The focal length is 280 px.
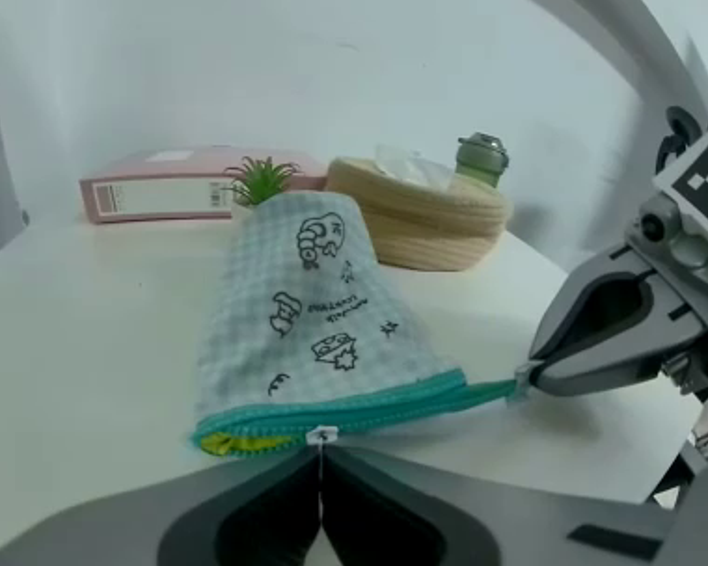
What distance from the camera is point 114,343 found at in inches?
5.45

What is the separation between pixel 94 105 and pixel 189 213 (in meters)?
0.414

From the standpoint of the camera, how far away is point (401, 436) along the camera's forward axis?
0.434 ft

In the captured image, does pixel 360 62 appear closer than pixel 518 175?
Yes

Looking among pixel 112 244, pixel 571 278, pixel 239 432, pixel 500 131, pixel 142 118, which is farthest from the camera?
pixel 500 131

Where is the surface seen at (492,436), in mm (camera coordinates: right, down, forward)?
(81, 85, 139)

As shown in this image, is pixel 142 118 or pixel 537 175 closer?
pixel 142 118

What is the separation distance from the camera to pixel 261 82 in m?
0.478

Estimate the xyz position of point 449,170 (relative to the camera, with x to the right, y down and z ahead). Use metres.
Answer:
(0.120, -0.141, 0.338)

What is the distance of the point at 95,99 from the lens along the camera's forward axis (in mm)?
371

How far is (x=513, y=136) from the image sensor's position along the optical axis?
707 mm

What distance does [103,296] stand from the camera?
171mm

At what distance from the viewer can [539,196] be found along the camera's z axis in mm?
854

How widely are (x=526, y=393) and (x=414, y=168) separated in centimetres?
26.3

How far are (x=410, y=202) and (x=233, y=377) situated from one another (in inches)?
8.57

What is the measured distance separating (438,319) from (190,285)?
20.6 cm

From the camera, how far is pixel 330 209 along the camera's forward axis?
0.186 meters

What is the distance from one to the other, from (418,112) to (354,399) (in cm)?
67.4

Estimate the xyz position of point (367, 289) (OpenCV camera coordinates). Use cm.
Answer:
(1.0, 0.4, 19.8)

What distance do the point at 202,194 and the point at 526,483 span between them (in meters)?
0.391

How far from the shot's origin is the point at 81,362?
0.391 feet

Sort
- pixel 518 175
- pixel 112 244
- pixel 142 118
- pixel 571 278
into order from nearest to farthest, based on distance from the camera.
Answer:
pixel 571 278 < pixel 112 244 < pixel 142 118 < pixel 518 175

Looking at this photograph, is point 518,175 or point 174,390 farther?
point 518,175
